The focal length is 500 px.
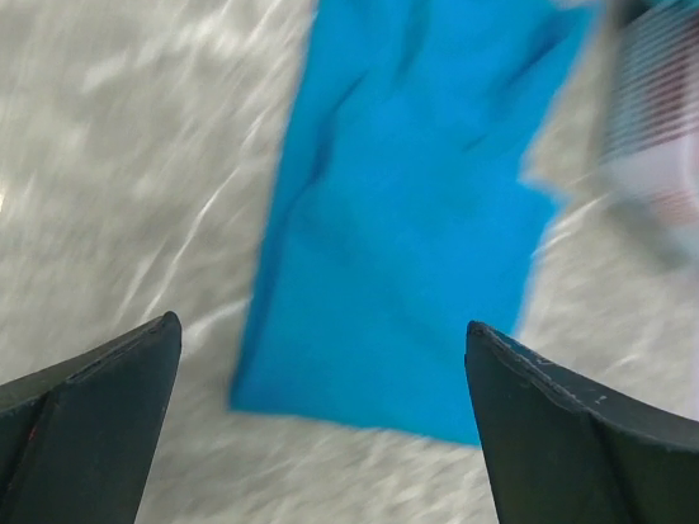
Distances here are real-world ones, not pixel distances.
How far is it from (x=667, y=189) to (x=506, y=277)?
0.202m

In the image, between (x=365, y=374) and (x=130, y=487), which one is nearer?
(x=130, y=487)

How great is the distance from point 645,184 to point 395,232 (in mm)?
304

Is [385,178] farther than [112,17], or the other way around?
[385,178]

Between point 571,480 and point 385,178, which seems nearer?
point 571,480

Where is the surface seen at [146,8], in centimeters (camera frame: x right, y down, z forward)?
(-9.9, -12.4, 24.1)

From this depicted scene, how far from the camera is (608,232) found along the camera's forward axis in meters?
0.526

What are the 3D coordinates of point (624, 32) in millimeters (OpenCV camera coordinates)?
(297, -247, 539)

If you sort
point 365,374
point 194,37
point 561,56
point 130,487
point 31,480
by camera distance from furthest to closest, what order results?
1. point 561,56
2. point 365,374
3. point 194,37
4. point 130,487
5. point 31,480

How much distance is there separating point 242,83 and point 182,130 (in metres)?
0.046

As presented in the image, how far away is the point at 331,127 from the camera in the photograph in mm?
296

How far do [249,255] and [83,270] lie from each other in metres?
0.084

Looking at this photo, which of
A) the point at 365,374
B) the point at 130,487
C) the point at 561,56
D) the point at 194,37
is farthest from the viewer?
the point at 561,56

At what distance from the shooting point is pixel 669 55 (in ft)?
1.542

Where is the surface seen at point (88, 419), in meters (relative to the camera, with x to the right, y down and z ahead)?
(-0.051, 0.031, 0.095)

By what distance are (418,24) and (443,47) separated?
27 mm

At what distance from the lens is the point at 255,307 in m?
0.268

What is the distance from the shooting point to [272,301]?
0.859ft

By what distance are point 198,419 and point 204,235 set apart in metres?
0.096

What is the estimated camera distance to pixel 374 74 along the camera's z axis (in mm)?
316

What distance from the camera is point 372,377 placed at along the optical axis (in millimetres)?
300

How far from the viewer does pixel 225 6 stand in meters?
0.266

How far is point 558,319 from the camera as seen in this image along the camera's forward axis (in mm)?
465
